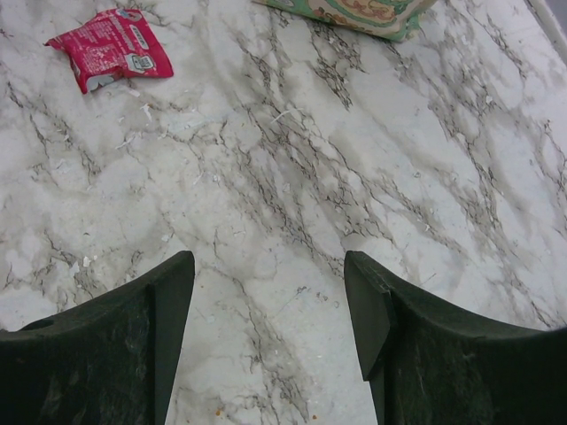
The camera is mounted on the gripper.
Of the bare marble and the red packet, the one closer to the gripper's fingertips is the bare marble.
